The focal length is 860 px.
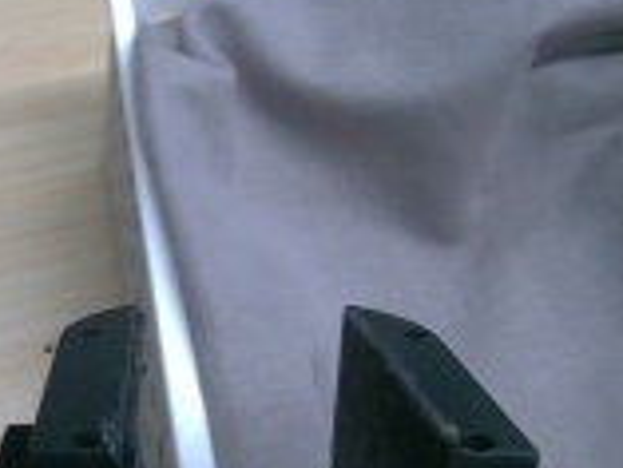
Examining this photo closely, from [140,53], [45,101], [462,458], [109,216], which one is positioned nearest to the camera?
[462,458]

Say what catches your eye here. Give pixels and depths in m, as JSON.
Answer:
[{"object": "cloth", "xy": [553, 243], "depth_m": 0.256}, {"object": "basket", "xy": [168, 339], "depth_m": 0.152}]

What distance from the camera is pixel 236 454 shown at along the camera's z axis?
0.150 metres

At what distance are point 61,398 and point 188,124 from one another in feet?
0.416

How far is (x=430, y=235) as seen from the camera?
250 millimetres

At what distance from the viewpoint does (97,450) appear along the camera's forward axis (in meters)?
0.071

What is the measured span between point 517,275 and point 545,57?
60mm

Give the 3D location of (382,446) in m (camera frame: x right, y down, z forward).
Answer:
(0.007, 0.022, 0.090)

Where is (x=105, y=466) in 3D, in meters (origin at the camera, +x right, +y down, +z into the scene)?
(-0.018, 0.020, 0.071)

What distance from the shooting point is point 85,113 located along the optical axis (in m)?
0.301

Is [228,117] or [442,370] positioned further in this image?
[228,117]

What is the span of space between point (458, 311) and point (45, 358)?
0.371 ft

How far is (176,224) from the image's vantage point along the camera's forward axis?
0.557 feet

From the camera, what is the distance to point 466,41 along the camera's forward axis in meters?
0.240

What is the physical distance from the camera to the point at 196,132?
0.202 meters

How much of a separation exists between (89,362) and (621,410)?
0.182m

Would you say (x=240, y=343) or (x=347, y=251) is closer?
(x=240, y=343)

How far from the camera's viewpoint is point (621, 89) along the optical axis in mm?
263
